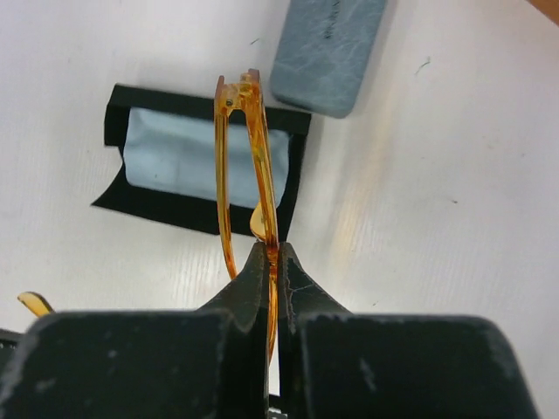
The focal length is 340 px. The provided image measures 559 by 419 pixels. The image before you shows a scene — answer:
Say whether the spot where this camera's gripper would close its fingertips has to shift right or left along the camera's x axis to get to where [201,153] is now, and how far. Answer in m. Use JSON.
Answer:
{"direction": "left", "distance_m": 0.063}

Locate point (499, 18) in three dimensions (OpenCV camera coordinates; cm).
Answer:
(16.8, -14.7, 25.9)

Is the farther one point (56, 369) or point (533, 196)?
point (533, 196)

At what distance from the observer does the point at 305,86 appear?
0.247 metres

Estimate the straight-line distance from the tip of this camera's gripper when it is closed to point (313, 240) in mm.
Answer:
148

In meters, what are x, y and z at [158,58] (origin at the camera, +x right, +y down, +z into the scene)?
(-0.103, -0.131, 0.290)

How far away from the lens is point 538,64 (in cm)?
26.0

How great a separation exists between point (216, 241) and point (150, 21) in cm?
19.6

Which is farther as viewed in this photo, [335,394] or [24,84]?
[24,84]

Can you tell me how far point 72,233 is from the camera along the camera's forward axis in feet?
1.041

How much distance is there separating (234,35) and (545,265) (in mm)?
319

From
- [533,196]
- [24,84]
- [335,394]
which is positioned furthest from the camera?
[24,84]

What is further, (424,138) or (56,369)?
(424,138)

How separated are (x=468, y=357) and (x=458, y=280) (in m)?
0.290

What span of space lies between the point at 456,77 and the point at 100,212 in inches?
12.85

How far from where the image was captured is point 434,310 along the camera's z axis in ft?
0.953

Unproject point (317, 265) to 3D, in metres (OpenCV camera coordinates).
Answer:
(0.033, 0.048, 0.297)

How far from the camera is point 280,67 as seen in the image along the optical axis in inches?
9.75

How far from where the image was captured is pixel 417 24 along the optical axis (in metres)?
0.265

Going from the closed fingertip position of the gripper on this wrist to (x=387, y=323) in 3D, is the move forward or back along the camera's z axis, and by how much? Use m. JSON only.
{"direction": "back", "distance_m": 0.116}

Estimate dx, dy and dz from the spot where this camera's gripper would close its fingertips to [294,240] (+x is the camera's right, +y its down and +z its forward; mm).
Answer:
(15, 9, 146)

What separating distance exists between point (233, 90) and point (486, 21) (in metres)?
0.264

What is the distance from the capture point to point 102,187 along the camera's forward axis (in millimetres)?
309

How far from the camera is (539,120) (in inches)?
10.40

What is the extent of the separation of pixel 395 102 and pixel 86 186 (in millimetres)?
281

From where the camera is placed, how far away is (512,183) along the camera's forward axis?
27.2cm

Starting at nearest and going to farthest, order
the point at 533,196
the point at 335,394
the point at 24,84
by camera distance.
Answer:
the point at 335,394 → the point at 533,196 → the point at 24,84
